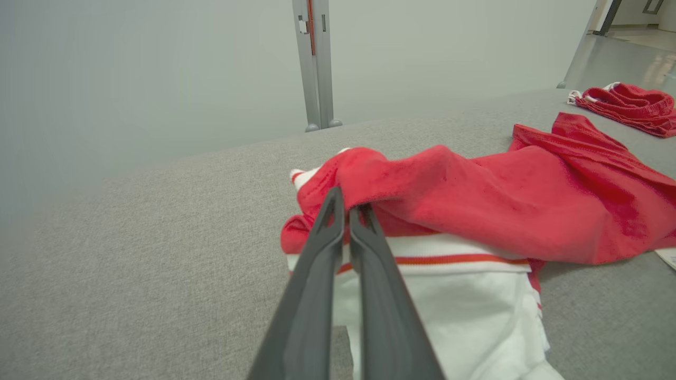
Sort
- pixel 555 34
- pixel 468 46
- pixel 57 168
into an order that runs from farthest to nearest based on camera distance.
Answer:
pixel 555 34 → pixel 468 46 → pixel 57 168

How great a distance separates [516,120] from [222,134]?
0.63 m

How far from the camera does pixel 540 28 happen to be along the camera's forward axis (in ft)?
2.62

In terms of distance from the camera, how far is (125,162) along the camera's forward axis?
1.984 ft

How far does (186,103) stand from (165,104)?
0.04m

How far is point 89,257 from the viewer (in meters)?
0.23

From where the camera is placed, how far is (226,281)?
0.20 meters

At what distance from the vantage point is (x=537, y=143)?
0.30 meters

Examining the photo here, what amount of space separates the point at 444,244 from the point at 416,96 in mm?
750

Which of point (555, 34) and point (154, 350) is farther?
point (555, 34)

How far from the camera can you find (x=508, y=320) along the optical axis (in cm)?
12.9

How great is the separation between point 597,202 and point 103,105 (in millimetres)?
816

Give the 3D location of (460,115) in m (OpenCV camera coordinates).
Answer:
(0.208, -0.112, 0.434)

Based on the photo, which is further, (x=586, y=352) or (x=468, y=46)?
(x=468, y=46)

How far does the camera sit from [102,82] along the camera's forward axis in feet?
1.65

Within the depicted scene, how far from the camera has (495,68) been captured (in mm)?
831

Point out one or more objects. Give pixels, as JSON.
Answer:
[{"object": "red cloth", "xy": [501, 196]}]

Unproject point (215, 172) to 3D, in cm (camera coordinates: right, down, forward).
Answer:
(-15.4, -1.2, 32.5)
